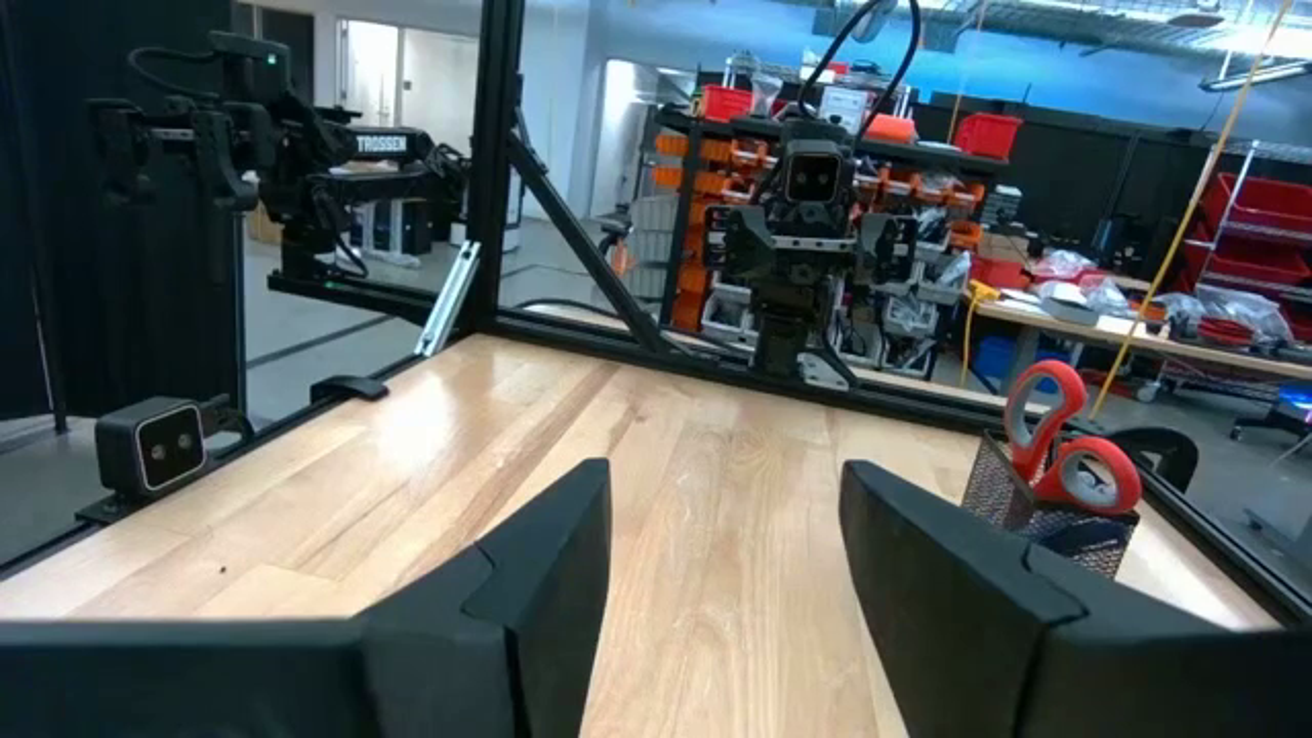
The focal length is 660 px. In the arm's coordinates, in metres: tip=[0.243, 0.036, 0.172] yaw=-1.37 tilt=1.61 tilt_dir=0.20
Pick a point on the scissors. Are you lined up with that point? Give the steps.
Scissors: pixel (1064, 462)
Going straight down, the gripper lands: below the image
Offset right in the image ~ 0.205 m
Offset up in the image ~ 0.202 m
Image right, in the arm's axes = (cos(yaw), sin(yaw)) = (cos(-1.37), sin(-1.37)) = (0.199, -0.980)
Image up, in the arm's axes = (-sin(yaw), cos(yaw)) = (0.980, 0.199)
Move = offset right * image right + offset up * image up = 0.205 * (0.199, -0.980) + 0.202 * (0.980, 0.199) = (0.239, -0.161) m
New position = tip + move = (0.243, 0.036) + (0.239, -0.161) = (0.482, -0.125) m
Length of the move = sqrt(0.239**2 + (-0.161)**2) = 0.288 m
Lined up (within 0.02 m)? 0.288 >= 0.02, so no
